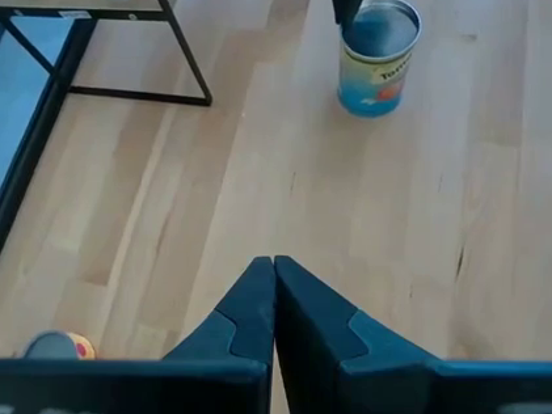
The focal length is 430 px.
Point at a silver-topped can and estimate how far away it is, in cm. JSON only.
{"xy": [380, 34], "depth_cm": 38.0}
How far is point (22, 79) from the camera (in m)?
1.81
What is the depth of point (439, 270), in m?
0.38
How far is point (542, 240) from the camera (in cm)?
37.2
